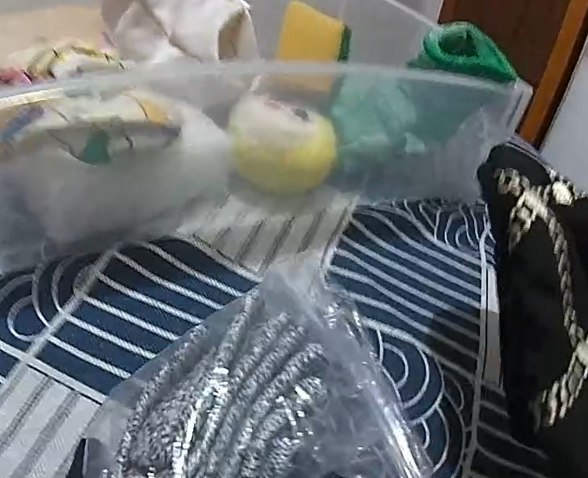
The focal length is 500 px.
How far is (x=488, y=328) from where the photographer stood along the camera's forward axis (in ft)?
0.662

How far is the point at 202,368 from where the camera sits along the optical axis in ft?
0.349

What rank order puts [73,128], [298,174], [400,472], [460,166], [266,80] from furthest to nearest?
[460,166] > [298,174] > [266,80] > [73,128] > [400,472]

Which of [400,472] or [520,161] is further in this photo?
[520,161]

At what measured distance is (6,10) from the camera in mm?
216

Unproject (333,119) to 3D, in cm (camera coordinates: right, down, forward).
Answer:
(1.6, -4.5, 18.5)

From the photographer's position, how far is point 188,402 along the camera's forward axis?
10.0 cm

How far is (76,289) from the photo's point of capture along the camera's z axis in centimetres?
16.1

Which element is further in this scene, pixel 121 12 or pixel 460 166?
pixel 460 166

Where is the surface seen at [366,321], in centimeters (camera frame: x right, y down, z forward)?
(2.7, 3.0, 18.4)

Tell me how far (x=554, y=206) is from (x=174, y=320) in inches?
5.12

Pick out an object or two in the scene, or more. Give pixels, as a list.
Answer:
- clear plastic bin [187, 144]

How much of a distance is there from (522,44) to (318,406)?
84.85 inches

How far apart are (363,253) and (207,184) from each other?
73 millimetres

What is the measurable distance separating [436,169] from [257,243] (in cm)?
10.3

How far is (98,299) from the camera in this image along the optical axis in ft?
0.528

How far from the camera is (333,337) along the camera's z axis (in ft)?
0.414

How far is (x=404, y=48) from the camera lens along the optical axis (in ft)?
0.948
